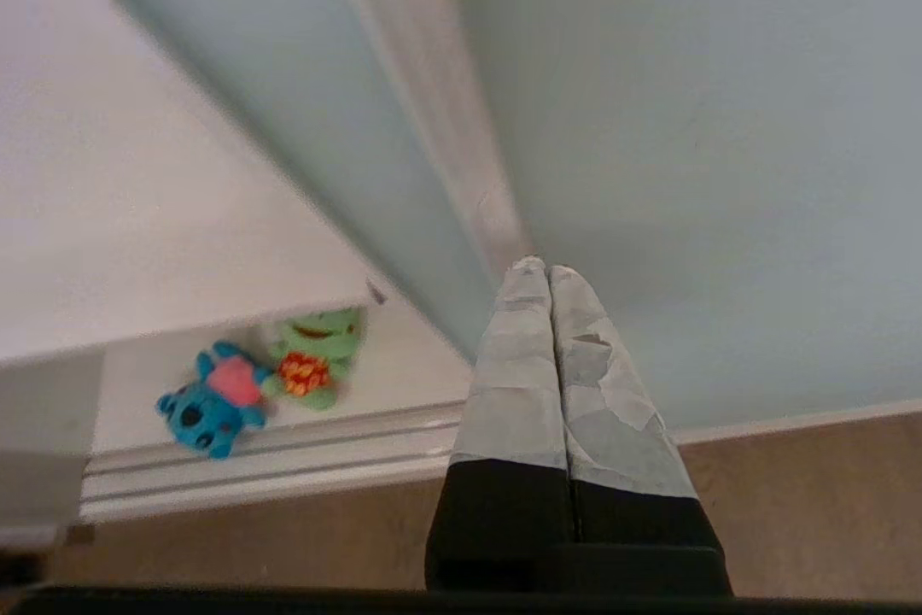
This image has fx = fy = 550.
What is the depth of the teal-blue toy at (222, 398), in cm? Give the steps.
Physical size ≈ 15.9 cm
Opposite edges: (183, 443), (254, 363)
Size in the image = √((254 - 183)² + (443 - 363)²) = 107 px
Depth = focal length × physical size / size in the image = 550 × 15.9 / 107 = 81.7 cm
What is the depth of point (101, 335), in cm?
44.9
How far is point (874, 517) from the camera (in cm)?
81.4
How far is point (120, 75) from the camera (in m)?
0.54
